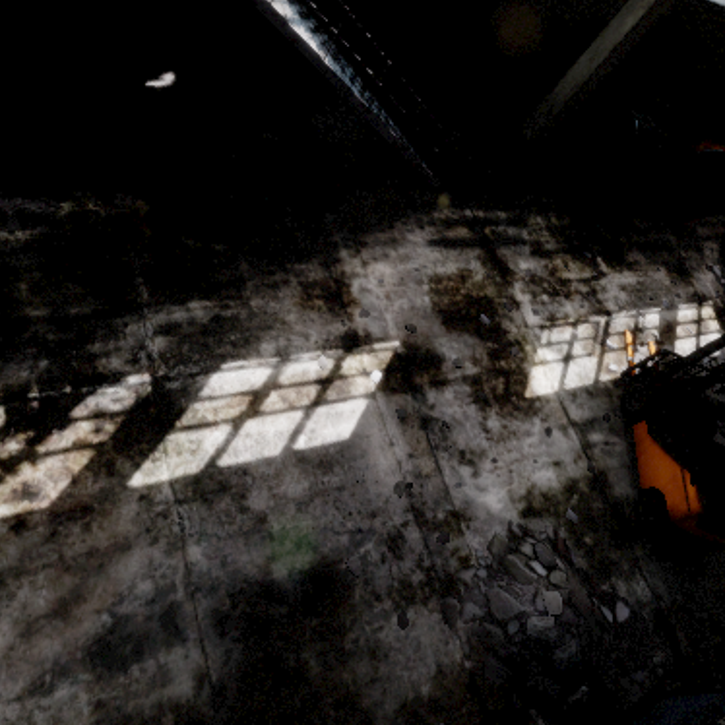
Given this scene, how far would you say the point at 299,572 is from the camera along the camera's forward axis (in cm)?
715

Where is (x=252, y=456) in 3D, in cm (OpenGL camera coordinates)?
(-123, -102, -747)

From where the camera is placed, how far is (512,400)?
9.52 meters

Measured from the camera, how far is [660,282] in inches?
504

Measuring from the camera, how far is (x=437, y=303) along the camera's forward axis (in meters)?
9.75

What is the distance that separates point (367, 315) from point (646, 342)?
6.00 m

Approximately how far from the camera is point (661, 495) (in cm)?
926

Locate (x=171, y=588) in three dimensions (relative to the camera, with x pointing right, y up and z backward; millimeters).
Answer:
(-1825, -2137, -6590)

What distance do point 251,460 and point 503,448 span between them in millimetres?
3655

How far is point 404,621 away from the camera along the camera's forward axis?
290 inches

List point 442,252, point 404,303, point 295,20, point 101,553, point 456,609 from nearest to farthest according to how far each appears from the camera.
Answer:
point 101,553 → point 295,20 → point 456,609 → point 404,303 → point 442,252

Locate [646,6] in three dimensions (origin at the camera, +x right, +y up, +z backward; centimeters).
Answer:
(495, 619, -971)

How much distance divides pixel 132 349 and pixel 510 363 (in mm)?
5570

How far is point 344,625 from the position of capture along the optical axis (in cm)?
712

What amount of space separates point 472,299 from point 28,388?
20.8 ft

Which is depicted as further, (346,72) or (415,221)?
(415,221)

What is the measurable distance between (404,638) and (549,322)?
574 cm

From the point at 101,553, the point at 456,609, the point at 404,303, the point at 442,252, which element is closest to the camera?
the point at 101,553

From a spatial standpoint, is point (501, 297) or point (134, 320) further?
point (501, 297)

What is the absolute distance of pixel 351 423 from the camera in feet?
26.9

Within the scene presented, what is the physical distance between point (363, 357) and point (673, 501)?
4.89 meters

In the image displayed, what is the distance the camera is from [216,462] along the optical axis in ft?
23.9

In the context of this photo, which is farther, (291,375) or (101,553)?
(291,375)
